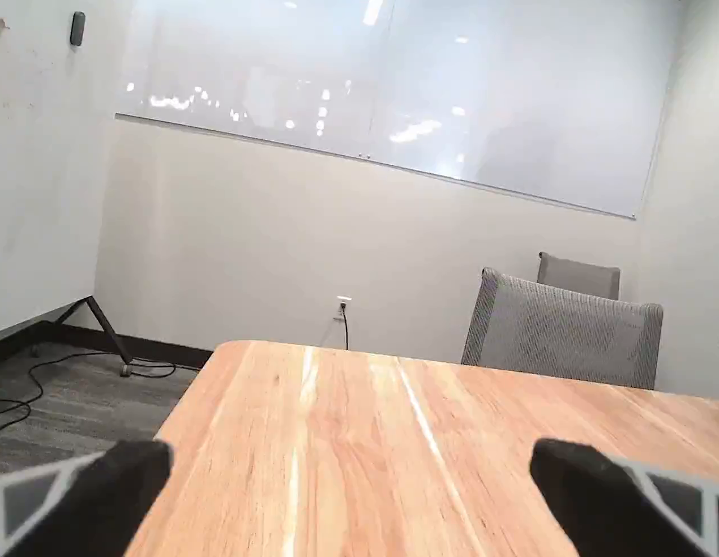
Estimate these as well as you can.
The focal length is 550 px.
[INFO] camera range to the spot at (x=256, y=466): 524 mm.
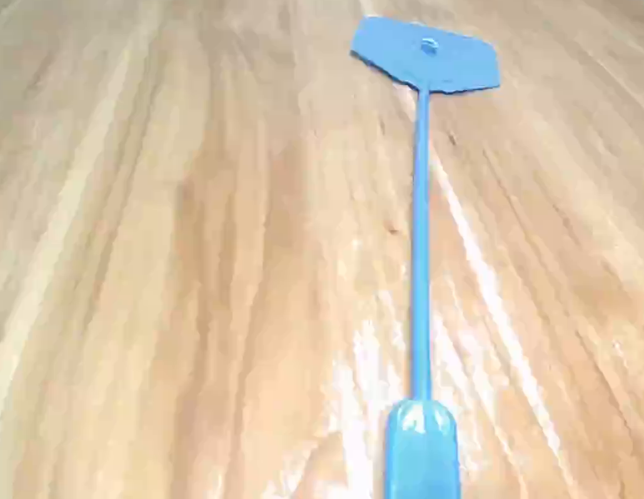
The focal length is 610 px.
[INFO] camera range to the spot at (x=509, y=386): 195 mm.
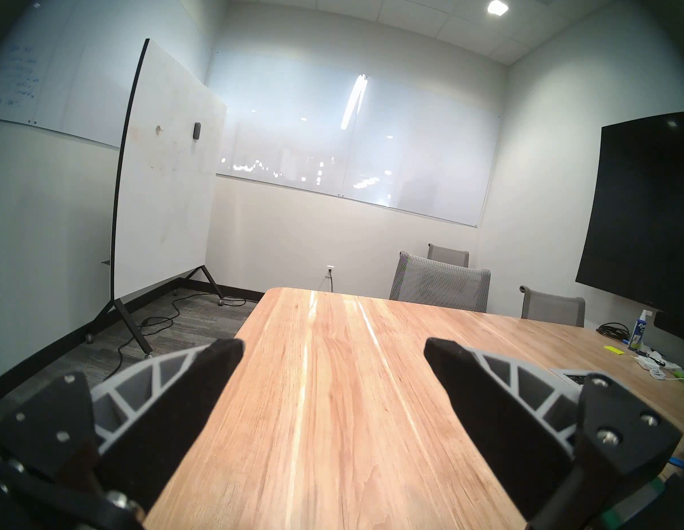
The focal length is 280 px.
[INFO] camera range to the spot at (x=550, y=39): 1942 mm.
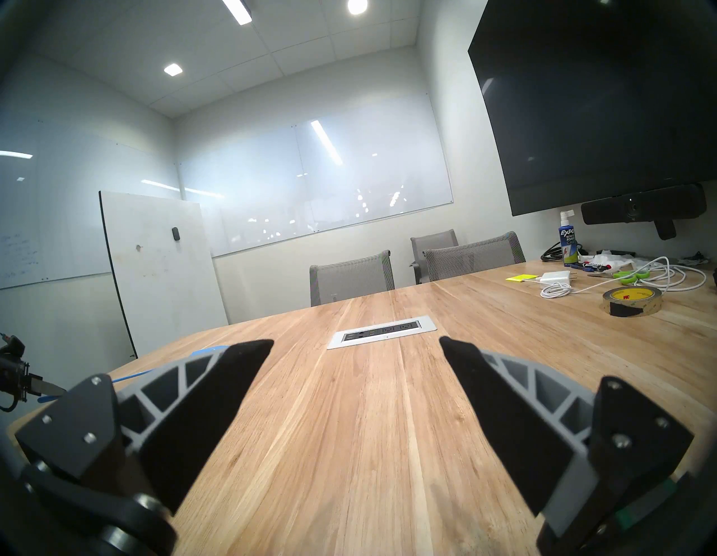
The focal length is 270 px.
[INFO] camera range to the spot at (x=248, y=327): 1051 mm.
